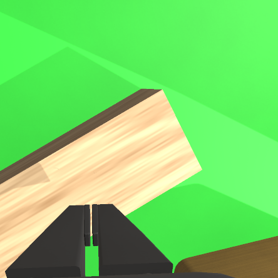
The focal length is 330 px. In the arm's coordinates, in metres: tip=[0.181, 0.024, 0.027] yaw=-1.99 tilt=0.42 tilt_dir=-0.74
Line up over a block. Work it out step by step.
Block: pixel (70, 172)
Where the gripper would land: (86, 194)
Offset right in the picture ≈ -0.008 m
Offset up in the picture ≈ 0.012 m
Picture right, in the arm's axes = (cos(yaw), sin(yaw)) = (cos(-1.99), sin(-1.99)) = (-0.407, -0.913)
Picture up, in the arm's axes = (-sin(yaw), cos(yaw)) = (0.913, -0.407)
Move = offset right × picture right + offset up × picture up = -0.008 × (-0.407, -0.913) + 0.012 × (0.913, -0.407) = (0.014, 0.002) m
Goal = tip + move = (0.181, 0.024) + (0.014, 0.002) = (0.195, 0.026) m
Distance to move = √(0.014² + 0.002²) = 0.014 m
Lined up before moving (within 0.02 m)? 0.014 < 0.02, so yes
